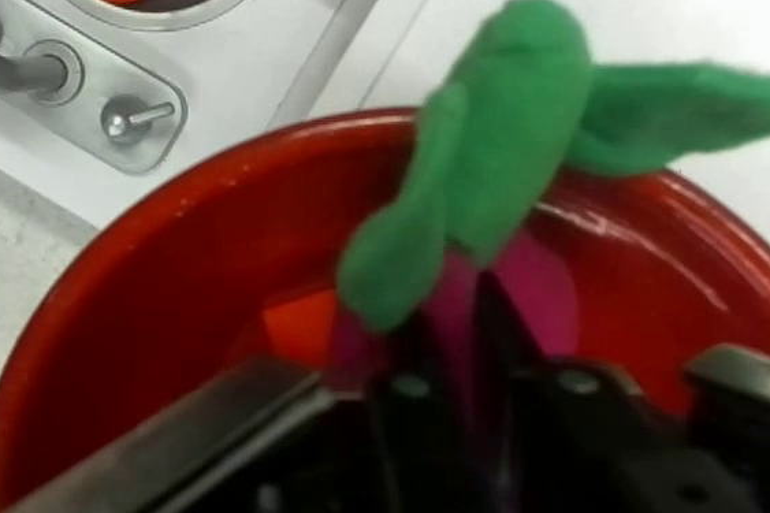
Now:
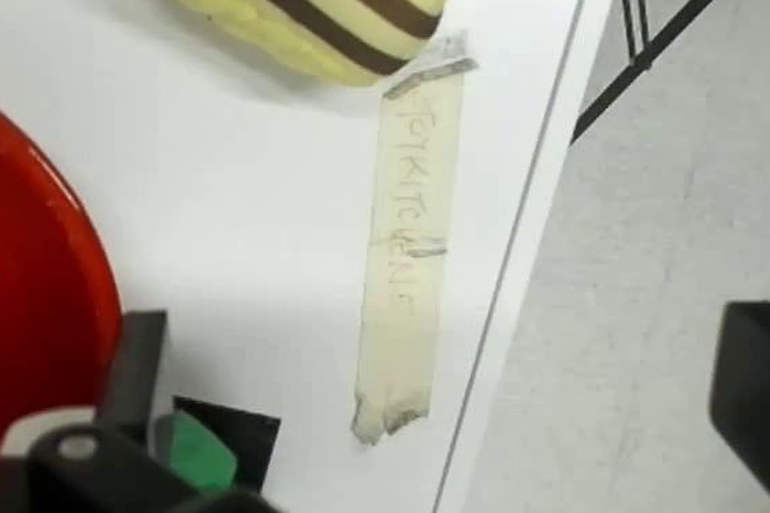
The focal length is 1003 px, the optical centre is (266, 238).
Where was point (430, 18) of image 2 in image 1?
out of view
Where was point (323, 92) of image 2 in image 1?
out of view
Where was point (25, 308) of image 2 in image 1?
out of view
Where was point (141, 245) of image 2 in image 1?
hidden
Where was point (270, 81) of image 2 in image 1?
out of view
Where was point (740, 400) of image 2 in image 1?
on the gripper
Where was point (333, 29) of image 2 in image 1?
out of view
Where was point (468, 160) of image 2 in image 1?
out of view
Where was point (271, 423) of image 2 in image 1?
out of view
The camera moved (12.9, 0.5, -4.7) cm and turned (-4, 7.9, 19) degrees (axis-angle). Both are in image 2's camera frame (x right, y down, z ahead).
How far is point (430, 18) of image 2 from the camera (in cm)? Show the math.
Match in image 1: out of view, so can't triangulate
Depth by eye ~ 24.6 cm
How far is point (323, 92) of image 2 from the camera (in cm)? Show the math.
Match in image 1: out of view, so can't triangulate
Depth by eye ~ 29.1 cm
